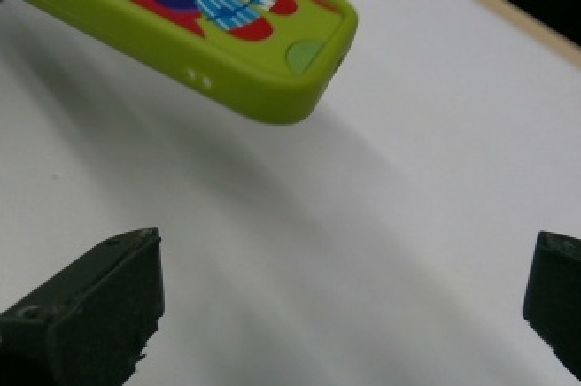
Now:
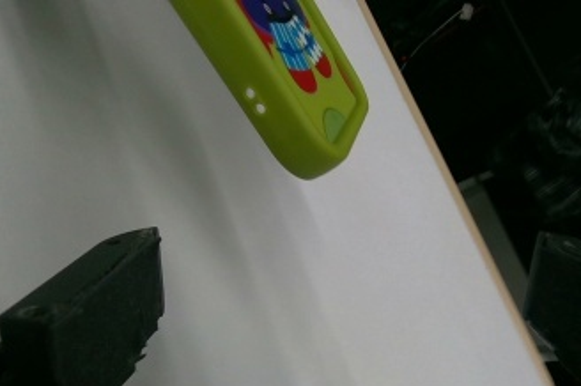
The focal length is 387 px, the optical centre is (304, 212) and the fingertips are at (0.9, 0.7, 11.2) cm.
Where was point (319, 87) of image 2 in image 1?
[277, 28]
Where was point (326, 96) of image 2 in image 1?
[290, 32]
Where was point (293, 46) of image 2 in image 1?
[231, 7]
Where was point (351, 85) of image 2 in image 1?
[330, 5]
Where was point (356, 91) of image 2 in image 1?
[339, 7]
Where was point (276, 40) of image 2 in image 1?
[206, 11]
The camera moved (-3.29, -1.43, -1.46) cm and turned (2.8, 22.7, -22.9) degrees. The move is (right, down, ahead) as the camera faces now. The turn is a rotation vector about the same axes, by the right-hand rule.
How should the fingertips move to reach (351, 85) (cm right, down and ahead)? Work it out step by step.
Match in image 1: (330, 5)
Lens distortion: small
Corrected for the turn = (330, 5) rotated by (-2.8, -22.7, 22.9) degrees = (254, 22)
Disparity in x = 254 - 351 = -97 px
Pixels from centre = 254 - 304 = -50 px
Depth = (focal length × move right - pixels from centre × move ahead) / disparity = (387 × (-3.29) - (-50) × (-1.46)) / (-97) = (-1273.23 - 73) / (-97) = -1346.23 / (-97) = 13.9 cm
Right of the camera = (x - centre x) × depth / focal length = (351 - 304) × 13.9 / 387 = 1.7 cm
Down from the camera = (y - centre y) × depth / focal length = (85 - 212) × 13.9 / 387 = -4.6 cm
From the fingertips = (right, down, depth) - fingertips = (1.7, -4.6, 13.9) - (0.9, 0.7, 11.2) = (0.8, -5.3, 2.7) cm
Between the fingers? no
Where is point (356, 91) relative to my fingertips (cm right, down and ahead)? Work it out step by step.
Match in image 1: (339, 7)
Lens distortion: small
Corrected for the turn = (339, 7) rotated by (-2.8, -22.7, 22.9) degrees = (261, 29)
Disparity in x = 261 - 356 = -95 px
Pixels from centre = 261 - 304 = -43 px
Depth = (focal length × move right - pixels from centre × move ahead) / disparity = (387 × (-3.29) - (-43) × (-1.46)) / (-95) = (-1273.23 - 62.78) / (-95) = -1336.01 / (-95) = 14.1 cm
Right of the camera = (x - centre x) × depth / focal length = (356 - 304) × 14.1 / 387 = 1.9 cm
Down from the camera = (y - centre y) × depth / focal length = (91 - 212) × 14.1 / 387 = -4.4 cm
From the fingertips = (right, down, depth) - fingertips = (1.9, -4.4, 14.1) - (0.9, 0.7, 11.2) = (1.0, -5.1, 2.9) cm
Between the fingers? no
